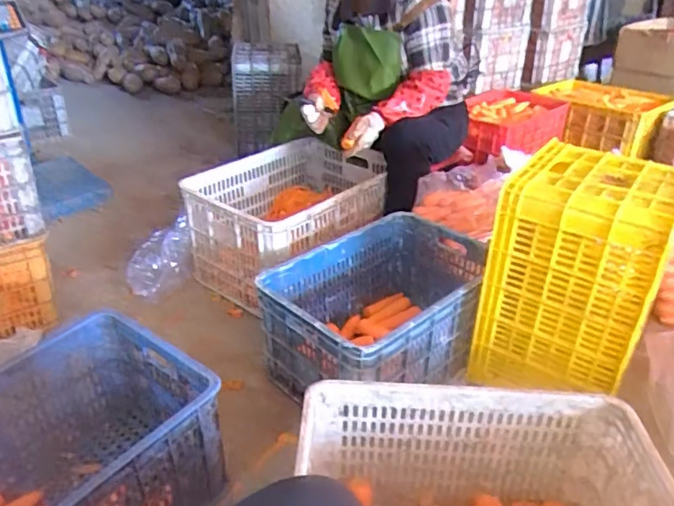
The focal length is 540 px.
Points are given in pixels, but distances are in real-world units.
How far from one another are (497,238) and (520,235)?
5.0cm

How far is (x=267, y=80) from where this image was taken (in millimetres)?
2134

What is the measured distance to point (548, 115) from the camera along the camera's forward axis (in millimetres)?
2419

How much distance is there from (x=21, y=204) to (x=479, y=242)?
1.181 m

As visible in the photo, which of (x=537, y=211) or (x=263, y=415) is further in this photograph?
(x=263, y=415)

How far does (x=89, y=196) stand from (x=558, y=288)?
1.839 m

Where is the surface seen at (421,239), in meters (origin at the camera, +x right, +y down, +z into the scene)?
(0.234, -0.038, 1.506)

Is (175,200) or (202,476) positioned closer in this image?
(202,476)

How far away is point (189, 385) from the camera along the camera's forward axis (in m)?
0.996

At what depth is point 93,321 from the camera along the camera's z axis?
109.4cm

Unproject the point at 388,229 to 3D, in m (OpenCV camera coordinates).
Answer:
(0.141, -0.065, 1.500)

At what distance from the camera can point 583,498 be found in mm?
998

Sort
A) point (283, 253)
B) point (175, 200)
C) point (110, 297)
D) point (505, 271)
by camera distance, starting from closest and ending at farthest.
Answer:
point (505, 271) → point (283, 253) → point (110, 297) → point (175, 200)

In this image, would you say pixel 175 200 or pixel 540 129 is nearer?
pixel 175 200

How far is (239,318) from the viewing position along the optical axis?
1.572 metres

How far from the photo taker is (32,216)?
1.400 m

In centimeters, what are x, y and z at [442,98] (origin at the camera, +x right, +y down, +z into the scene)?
(32.9, -48.2, 170.9)

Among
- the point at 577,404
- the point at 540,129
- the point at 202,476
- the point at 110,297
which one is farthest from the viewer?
the point at 540,129

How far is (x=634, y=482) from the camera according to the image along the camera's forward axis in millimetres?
864

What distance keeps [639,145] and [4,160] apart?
2.429 meters

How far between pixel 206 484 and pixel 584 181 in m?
0.944

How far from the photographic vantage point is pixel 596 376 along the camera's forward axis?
1108mm

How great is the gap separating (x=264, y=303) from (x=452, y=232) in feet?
1.807
